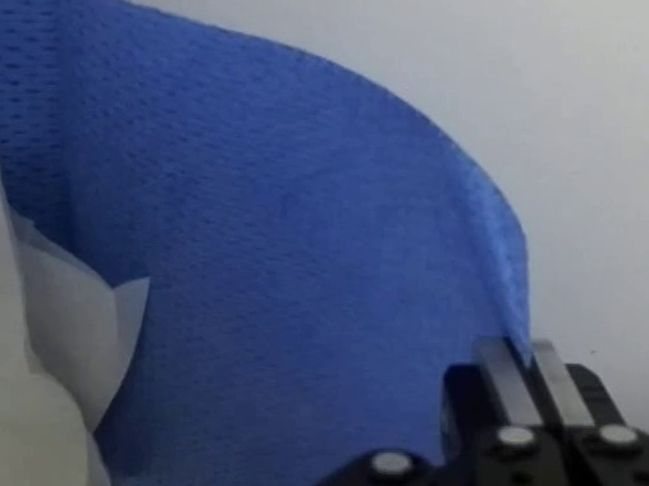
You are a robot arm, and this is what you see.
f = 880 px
1. Depth of the point at (106, 88) from the viewer?
a: 0.05 meters
b: 0.41 meters
c: 0.10 meters
d: 0.20 meters
d
2. Is the distance from the camera to the point at (261, 322) greater than the distance to the point at (556, 473)?
a: Yes
b: No
a
3. Please compute the straight-line distance between the point at (556, 473) and the point at (206, 377).
a: 0.08 meters
b: 0.12 meters
c: 0.19 meters
d: 0.06 meters
b
4. How far apart, point to point, are the point at (311, 219) and the point at (563, 0)?
a: 0.07 meters
b: 0.02 meters
c: 0.04 meters
a
5. Q: distance between the point at (106, 88) and the point at (169, 270)?
a: 0.07 meters
b: 0.05 meters
b
6. What's the depth to the point at (311, 219)?
a: 0.34 meters
b: 0.20 meters
b
7. From where this photo was taken, how far away is the point at (206, 377)?
a: 0.22 meters
b: 0.33 meters
c: 0.15 meters
d: 0.10 meters
a
8. depth of the point at (169, 270)
a: 0.12 meters
b: 0.03 meters
c: 0.06 meters
d: 0.22 meters
d
